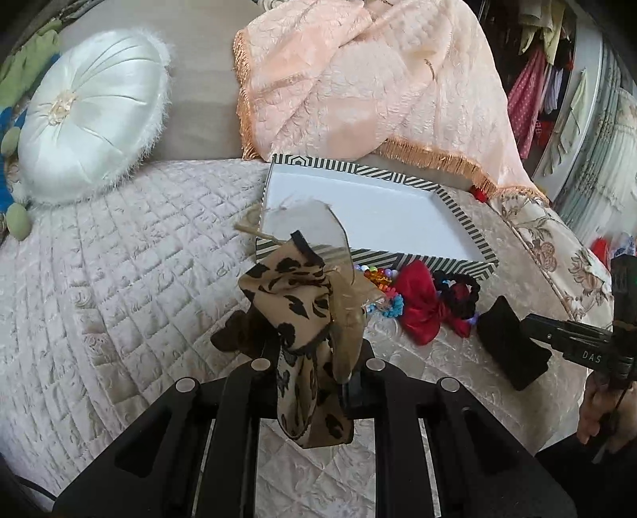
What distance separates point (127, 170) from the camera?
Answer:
It's roughly 308 mm from the lens.
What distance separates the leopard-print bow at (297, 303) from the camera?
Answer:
It's roughly 86 mm from the lens.
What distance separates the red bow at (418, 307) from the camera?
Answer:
It's roughly 229 mm from the lens.
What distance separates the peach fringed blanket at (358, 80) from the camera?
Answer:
It's roughly 395 mm from the lens.
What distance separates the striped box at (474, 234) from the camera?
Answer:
It's roughly 342 mm from the lens.
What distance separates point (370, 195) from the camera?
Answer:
It's roughly 407 mm from the lens.
